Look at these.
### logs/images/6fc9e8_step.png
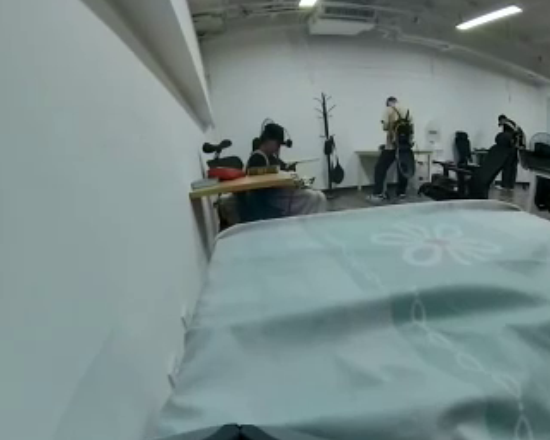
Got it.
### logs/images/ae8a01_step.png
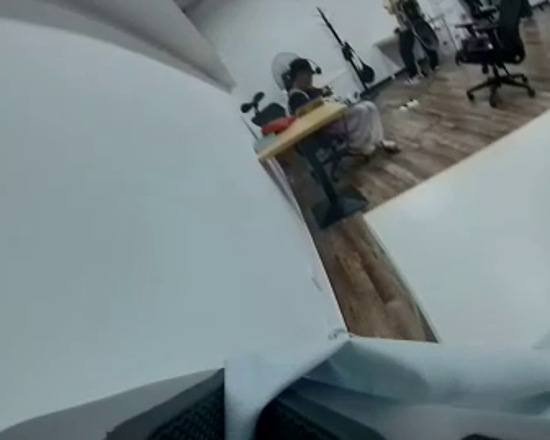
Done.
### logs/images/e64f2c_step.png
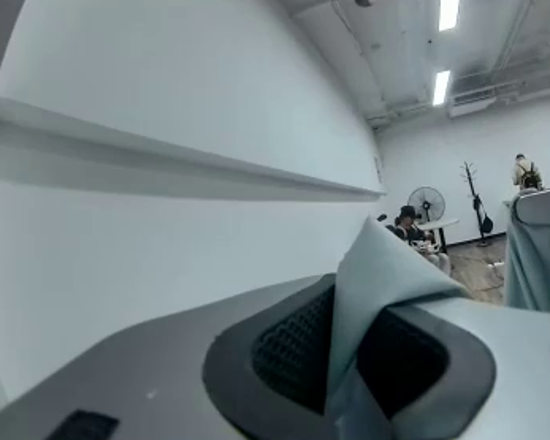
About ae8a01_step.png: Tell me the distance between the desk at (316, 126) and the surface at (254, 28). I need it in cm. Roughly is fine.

Best guess: 365 centimeters.

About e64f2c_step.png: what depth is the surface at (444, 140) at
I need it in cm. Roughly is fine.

412 centimeters.

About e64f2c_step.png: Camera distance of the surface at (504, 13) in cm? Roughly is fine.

I'd estimate 139 centimeters.

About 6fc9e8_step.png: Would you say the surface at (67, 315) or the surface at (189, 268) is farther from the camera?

The surface at (189, 268) sits farther back.

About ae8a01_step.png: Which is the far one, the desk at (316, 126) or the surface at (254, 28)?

It's the surface at (254, 28).

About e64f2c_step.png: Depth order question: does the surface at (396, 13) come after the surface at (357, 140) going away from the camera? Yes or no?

No

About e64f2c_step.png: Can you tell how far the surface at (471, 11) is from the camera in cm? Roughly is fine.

That's 155 centimeters.

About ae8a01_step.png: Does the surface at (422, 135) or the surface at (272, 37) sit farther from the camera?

Probably the surface at (272, 37).

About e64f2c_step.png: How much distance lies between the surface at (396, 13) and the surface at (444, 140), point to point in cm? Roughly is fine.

343 centimeters

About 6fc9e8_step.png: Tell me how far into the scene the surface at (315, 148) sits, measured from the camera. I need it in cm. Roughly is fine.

Approximately 485 centimeters.

